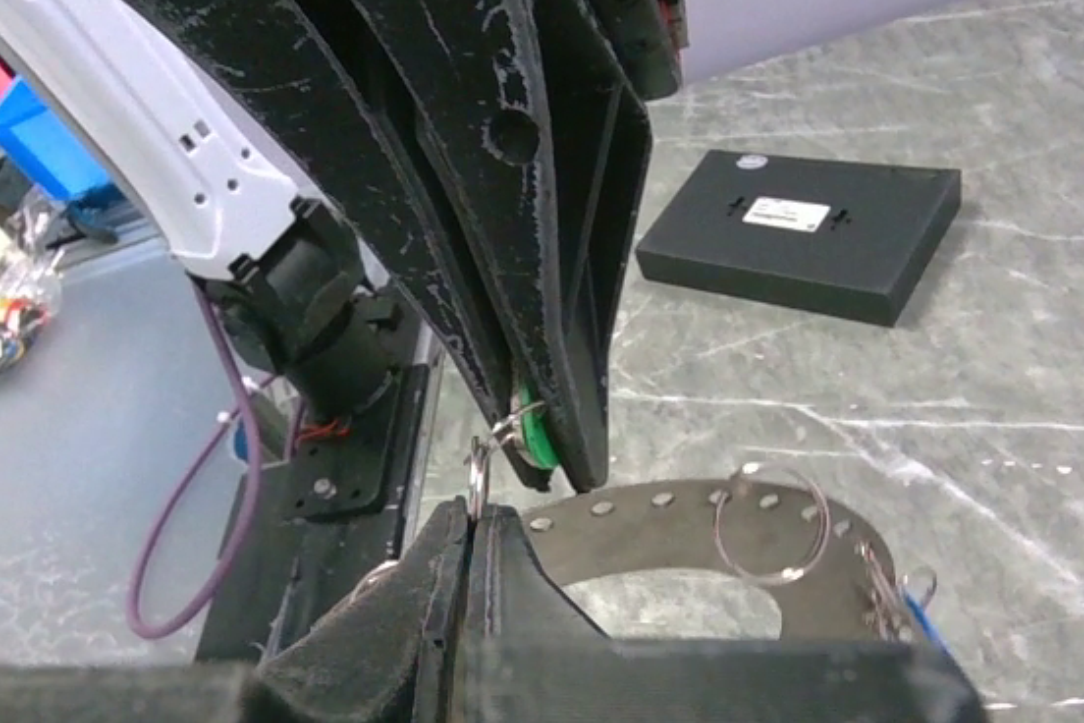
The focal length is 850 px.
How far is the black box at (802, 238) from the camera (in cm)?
48.6
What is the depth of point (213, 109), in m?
0.42
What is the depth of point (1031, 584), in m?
0.34
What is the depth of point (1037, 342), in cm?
41.2
